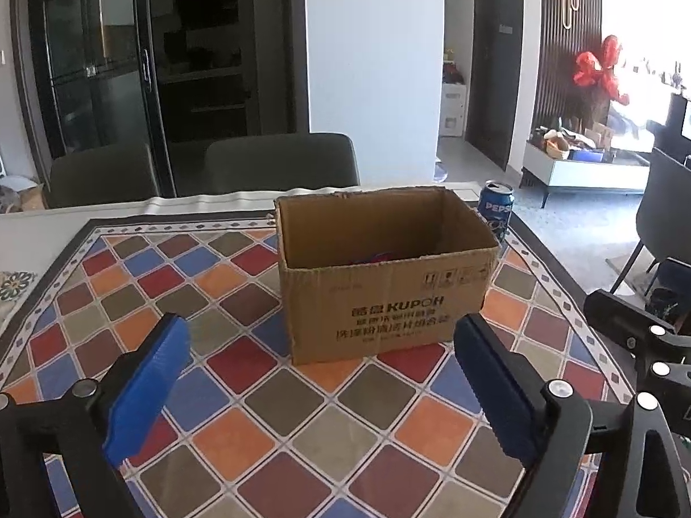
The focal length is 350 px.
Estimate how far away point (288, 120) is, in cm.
161.0
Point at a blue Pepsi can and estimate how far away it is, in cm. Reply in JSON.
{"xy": [495, 204], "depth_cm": 54.0}
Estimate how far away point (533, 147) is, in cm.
220.1
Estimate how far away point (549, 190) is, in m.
2.116
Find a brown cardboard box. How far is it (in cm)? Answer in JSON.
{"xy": [346, 309], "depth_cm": 34.5}
